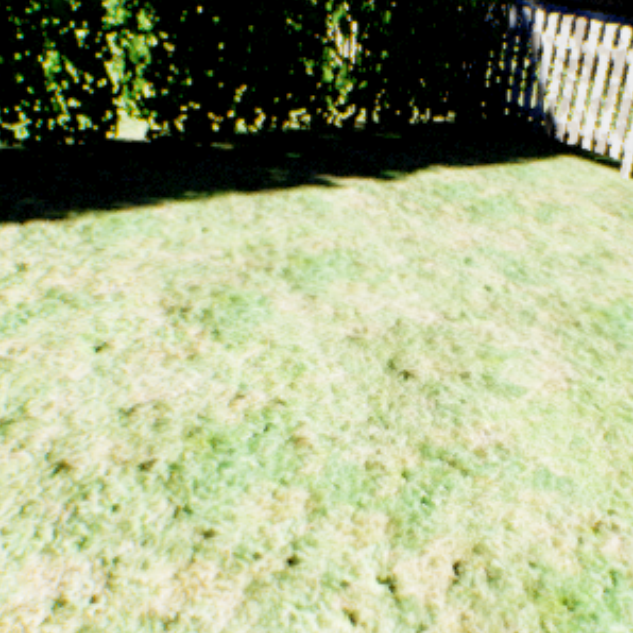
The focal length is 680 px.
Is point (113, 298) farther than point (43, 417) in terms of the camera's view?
Yes

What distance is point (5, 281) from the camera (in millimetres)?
4162

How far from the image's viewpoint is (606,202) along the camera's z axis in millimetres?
6119

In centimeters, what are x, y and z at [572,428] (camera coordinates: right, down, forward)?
(118, 51, 294)

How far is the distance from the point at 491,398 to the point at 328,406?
781 millimetres

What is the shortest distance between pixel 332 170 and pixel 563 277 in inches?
106

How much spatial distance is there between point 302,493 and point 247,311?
1537 mm

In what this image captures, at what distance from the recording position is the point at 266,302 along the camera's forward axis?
13.2 feet

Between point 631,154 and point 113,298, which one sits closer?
point 113,298

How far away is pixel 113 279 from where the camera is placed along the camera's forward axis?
423cm

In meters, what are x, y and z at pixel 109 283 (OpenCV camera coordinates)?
(-1.11, -0.16, 4.18)

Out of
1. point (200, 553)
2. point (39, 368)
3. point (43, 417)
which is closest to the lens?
point (200, 553)

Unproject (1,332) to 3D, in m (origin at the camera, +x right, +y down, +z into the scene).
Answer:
(-1.45, 0.10, 3.65)

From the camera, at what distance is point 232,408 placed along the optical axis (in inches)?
121

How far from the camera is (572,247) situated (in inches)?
198

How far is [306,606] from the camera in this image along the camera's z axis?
2110 millimetres

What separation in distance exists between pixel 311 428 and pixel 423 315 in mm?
1266

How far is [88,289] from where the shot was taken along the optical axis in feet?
13.4

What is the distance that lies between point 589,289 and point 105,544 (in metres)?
3.31

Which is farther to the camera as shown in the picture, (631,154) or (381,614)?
(631,154)

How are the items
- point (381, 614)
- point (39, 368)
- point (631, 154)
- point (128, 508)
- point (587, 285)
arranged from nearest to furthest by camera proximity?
1. point (381, 614)
2. point (128, 508)
3. point (39, 368)
4. point (587, 285)
5. point (631, 154)

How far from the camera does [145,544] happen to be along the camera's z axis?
2372mm

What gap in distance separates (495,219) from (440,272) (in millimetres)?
1315
